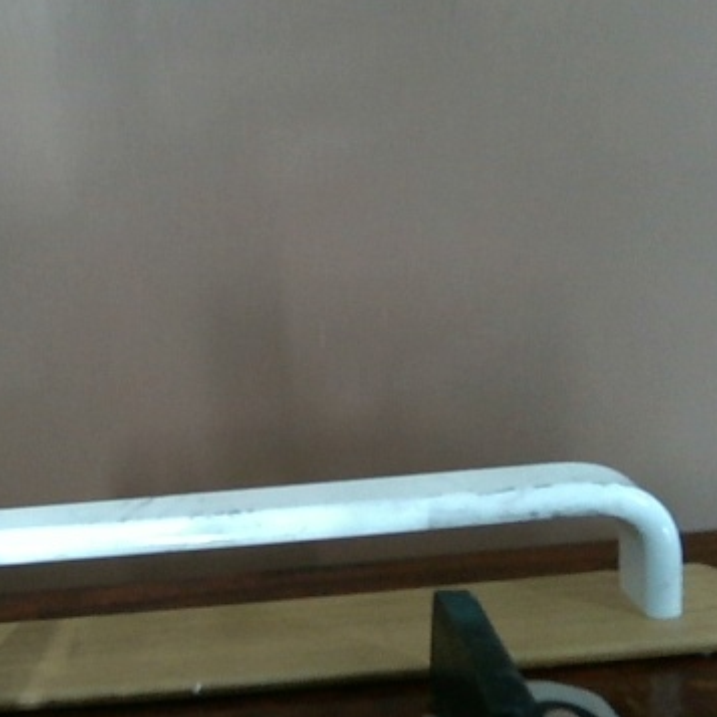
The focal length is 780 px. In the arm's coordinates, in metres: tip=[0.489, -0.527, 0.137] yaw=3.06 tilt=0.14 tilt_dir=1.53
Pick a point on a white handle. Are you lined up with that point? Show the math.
White handle: pixel (268, 519)
Going straight down, the gripper lands at: (222, 416)
Error right in the image ≈ 0.014 m
Error up in the image ≈ 0.021 m, ignoring height (the point only appears below the landing spot because of the viewpoint)
Image right, in the arm's axes = (cos(yaw), sin(yaw)) = (cos(3.06), sin(3.06)) = (-0.997, 0.082)
Image up, in the arm's axes = (-sin(yaw), cos(yaw)) = (-0.082, -0.997)
Move = error right · image right + error up · image up = 0.014 · (-0.997, 0.082) + 0.021 · (-0.082, -0.997) = (-0.016, -0.020) m
Target = tip + move = (0.489, -0.527) + (-0.016, -0.020) = (0.473, -0.547) m
Length of the move = √((-0.016)² + (-0.020)²) = 0.026 m
Lined up (within 0.02 m)? 0.026 ≥ 0.02, so no
